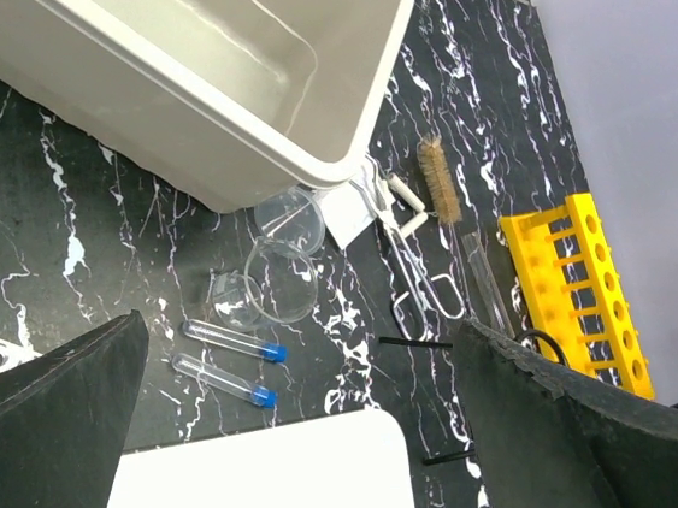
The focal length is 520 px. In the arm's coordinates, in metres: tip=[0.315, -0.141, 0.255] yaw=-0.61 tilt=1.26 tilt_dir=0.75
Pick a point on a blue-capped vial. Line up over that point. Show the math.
Blue-capped vial: pixel (218, 336)
Going straight down, the gripper lands at: (99, 384)
Gap right in the image ≈ 0.079 m
Gap up in the image ≈ 0.038 m
Image right, in the arm's axes = (cos(yaw), sin(yaw)) = (cos(-0.61), sin(-0.61)) = (0.820, -0.573)
Image up, in the arm's axes = (-sin(yaw), cos(yaw)) = (0.573, 0.820)
Move = gap right × image right + gap up × image up = 0.079 × (0.820, -0.573) + 0.038 × (0.573, 0.820) = (0.087, -0.014) m
Target = tip + move = (0.315, -0.141) + (0.087, -0.014) = (0.402, -0.155) m
Length of the move = √(0.087² + (-0.014)²) = 0.088 m
Lined up before the move (within 0.02 m)? 0.088 ≥ 0.02, so no
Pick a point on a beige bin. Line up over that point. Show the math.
Beige bin: pixel (216, 65)
Going straight down, the gripper lands at: (99, 384)
Gap right in the image ≈ 0.062 m
Gap up in the image ≈ 0.271 m
Image right, in the arm's axes = (cos(yaw), sin(yaw)) = (cos(-0.61), sin(-0.61)) = (0.820, -0.573)
Image up, in the arm's axes = (-sin(yaw), cos(yaw)) = (0.573, 0.820)
Move = gap right × image right + gap up × image up = 0.062 × (0.820, -0.573) + 0.271 × (0.573, 0.820) = (0.206, 0.187) m
Target = tip + move = (0.315, -0.141) + (0.206, 0.187) = (0.521, 0.046) m
Length of the move = √(0.206² + 0.187²) = 0.278 m
Lined up before the move (within 0.02 m)? 0.278 ≥ 0.02, so no
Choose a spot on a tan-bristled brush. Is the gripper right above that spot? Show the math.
Tan-bristled brush: pixel (431, 149)
Going straight down, the gripper lands at: (99, 384)
Gap right in the image ≈ 0.299 m
Gap up in the image ≈ 0.255 m
Image right, in the arm's axes = (cos(yaw), sin(yaw)) = (cos(-0.61), sin(-0.61)) = (0.820, -0.573)
Image up, in the arm's axes = (-sin(yaw), cos(yaw)) = (0.573, 0.820)
Move = gap right × image right + gap up × image up = 0.299 × (0.820, -0.573) + 0.255 × (0.573, 0.820) = (0.391, 0.038) m
Target = tip + move = (0.315, -0.141) + (0.391, 0.038) = (0.706, -0.103) m
Length of the move = √(0.391² + 0.038²) = 0.393 m
Lined up (within 0.02 m)? 0.393 ≥ 0.02, so no
